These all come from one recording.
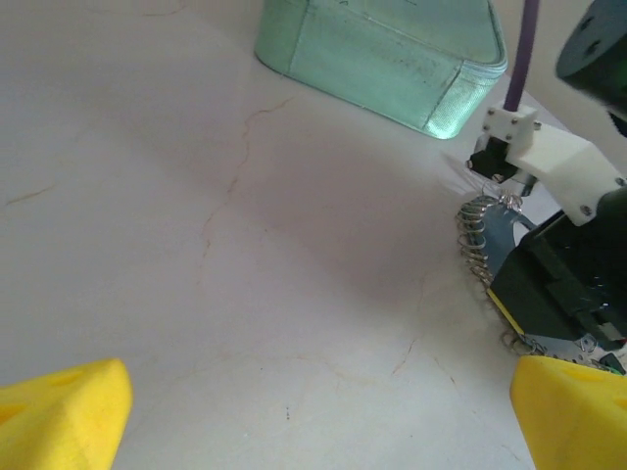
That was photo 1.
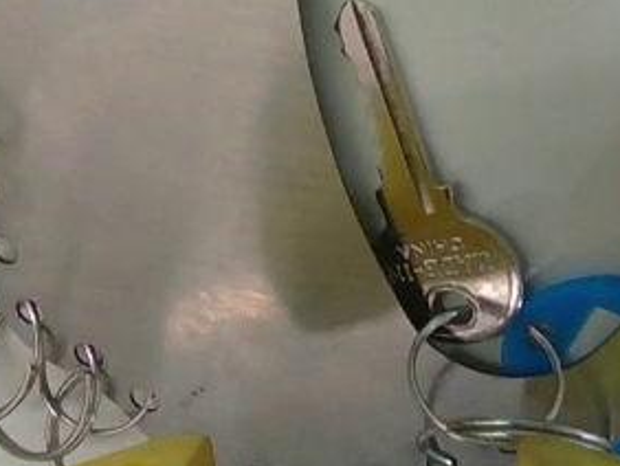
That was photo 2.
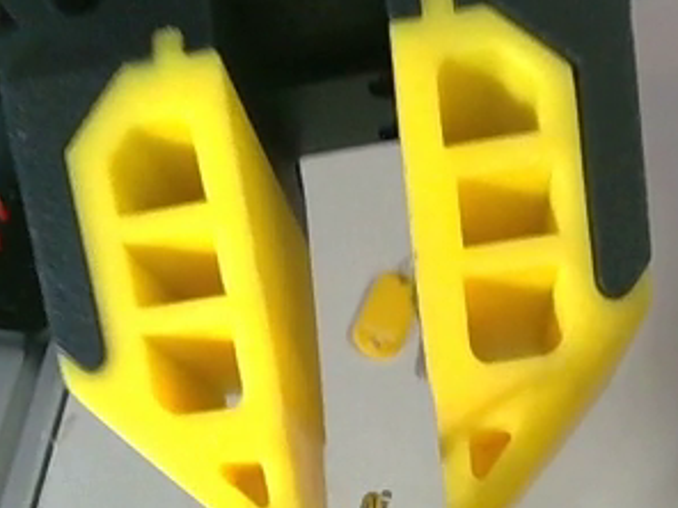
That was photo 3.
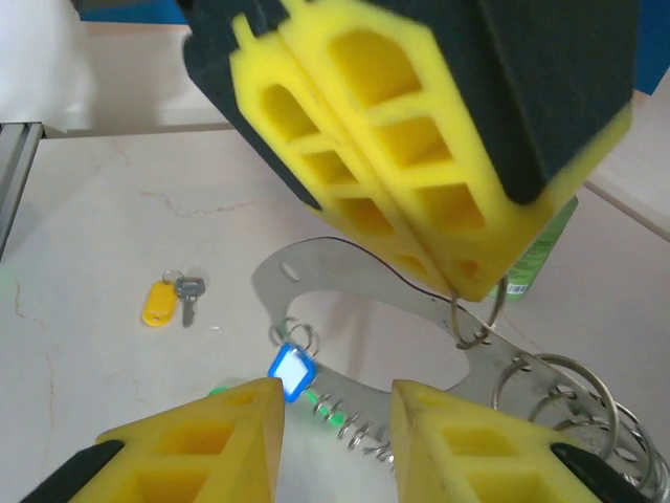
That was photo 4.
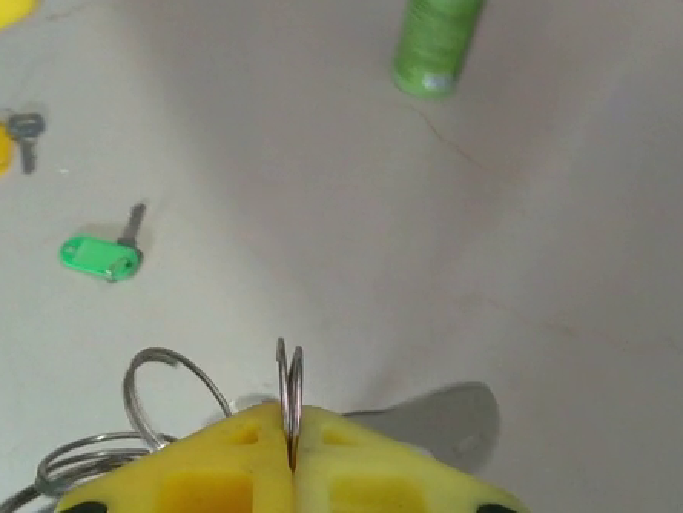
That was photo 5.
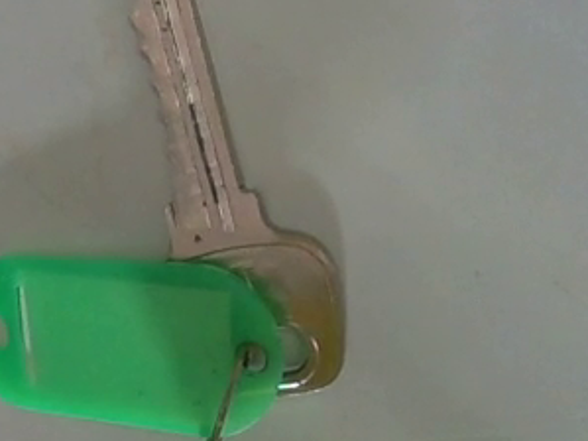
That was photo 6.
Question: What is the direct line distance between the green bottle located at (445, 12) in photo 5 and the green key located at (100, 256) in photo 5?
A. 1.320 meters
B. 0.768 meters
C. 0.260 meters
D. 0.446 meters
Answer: C. 0.260 meters

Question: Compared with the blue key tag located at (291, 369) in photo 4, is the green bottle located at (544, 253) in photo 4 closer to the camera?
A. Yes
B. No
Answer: B. No

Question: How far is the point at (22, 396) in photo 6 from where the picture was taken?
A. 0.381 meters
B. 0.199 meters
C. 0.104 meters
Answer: C. 0.104 meters

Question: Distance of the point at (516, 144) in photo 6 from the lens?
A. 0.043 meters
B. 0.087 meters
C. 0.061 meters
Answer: B. 0.087 meters

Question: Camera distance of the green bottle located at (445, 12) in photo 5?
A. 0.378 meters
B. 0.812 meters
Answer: A. 0.378 meters

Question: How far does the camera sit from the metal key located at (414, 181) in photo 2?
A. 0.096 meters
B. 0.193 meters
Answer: A. 0.096 meters

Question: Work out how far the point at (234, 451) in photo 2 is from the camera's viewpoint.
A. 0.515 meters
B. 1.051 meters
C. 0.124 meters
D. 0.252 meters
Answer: C. 0.124 meters

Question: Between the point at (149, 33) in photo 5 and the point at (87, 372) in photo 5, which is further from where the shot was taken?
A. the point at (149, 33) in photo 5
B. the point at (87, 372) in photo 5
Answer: A. the point at (149, 33) in photo 5

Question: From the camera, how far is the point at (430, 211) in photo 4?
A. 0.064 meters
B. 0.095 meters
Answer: A. 0.064 meters

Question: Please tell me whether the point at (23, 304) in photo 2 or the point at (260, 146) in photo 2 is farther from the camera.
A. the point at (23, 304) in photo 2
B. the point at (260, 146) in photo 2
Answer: A. the point at (23, 304) in photo 2

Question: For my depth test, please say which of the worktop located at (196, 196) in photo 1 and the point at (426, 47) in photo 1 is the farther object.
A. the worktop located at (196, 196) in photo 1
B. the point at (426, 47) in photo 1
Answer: B. the point at (426, 47) in photo 1

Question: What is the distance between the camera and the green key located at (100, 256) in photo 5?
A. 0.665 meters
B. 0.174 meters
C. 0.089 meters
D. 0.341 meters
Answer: D. 0.341 meters

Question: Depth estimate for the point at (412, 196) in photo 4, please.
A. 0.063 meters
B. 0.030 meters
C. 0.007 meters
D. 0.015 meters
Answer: A. 0.063 meters

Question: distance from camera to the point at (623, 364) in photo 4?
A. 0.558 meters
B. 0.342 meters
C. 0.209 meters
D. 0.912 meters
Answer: B. 0.342 meters

